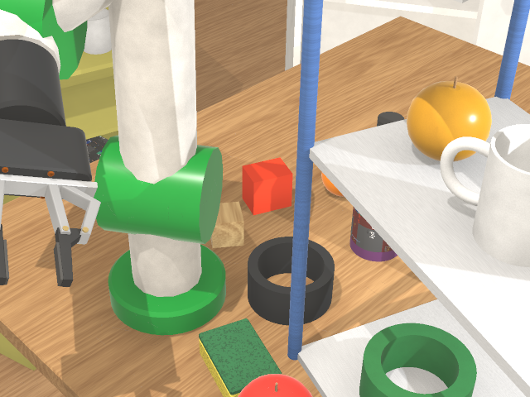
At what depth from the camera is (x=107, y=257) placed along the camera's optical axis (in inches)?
40.15

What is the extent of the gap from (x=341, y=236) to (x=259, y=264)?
14.6 centimetres

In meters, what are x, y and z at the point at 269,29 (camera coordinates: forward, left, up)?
(3.352, -0.018, 0.683)

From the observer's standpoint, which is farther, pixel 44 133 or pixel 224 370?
pixel 224 370

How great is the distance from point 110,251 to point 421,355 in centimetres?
40.3

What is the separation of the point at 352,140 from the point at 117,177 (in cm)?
24.5

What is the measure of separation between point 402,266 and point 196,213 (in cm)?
31.2

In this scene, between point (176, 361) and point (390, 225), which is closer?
point (390, 225)

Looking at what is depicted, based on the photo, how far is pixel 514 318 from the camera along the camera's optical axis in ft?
1.854

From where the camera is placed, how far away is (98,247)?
103.4 cm

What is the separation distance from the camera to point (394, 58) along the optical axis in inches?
57.25

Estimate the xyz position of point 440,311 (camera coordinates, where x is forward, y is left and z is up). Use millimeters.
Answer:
(940, -198, -128)

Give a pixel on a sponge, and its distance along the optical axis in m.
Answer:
(235, 356), 0.853 m

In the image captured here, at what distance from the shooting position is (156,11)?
728 millimetres

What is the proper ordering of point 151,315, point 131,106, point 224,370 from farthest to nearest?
point 151,315 > point 224,370 > point 131,106

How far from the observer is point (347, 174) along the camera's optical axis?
69.9cm

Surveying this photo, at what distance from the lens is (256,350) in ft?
2.825

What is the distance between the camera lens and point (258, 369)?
0.840 metres
